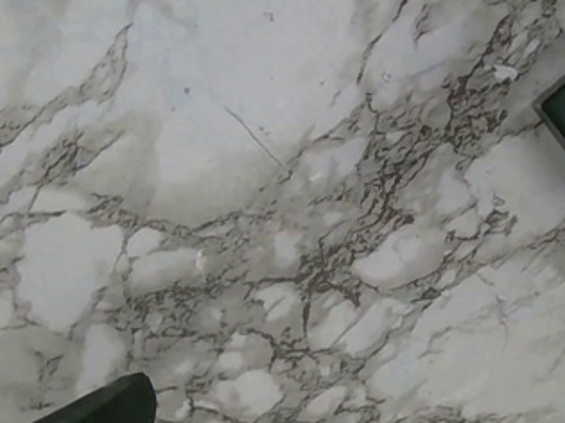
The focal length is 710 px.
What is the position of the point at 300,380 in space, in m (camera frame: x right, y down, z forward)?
(0.008, 0.075, 0.310)

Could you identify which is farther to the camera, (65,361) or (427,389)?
(65,361)

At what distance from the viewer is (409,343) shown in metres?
0.297

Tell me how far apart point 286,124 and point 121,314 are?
0.112m

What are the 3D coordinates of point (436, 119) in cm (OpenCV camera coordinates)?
(6.1, -3.6, 27.9)

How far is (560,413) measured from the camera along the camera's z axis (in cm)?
28.8

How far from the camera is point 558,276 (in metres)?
0.279

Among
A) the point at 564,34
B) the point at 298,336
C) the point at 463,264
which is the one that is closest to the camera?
the point at 564,34

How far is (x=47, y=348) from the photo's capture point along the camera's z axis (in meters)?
0.331

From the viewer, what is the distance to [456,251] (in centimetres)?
28.6

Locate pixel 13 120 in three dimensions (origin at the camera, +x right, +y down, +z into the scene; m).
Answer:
(-0.109, -0.036, 0.314)

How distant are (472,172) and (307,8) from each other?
9.0 centimetres

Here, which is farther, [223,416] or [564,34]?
[223,416]

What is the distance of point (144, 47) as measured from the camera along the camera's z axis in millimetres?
298

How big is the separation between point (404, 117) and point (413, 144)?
0.44 inches

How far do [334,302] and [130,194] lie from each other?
9.7 cm

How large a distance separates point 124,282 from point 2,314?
60 mm

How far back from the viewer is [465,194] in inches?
11.07

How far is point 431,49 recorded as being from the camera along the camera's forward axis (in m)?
0.275

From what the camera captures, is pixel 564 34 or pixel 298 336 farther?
pixel 298 336

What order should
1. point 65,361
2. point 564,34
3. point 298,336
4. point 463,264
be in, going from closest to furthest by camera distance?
point 564,34 < point 463,264 < point 298,336 < point 65,361

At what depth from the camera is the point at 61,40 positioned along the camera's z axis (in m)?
0.304

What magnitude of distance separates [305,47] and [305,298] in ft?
0.335
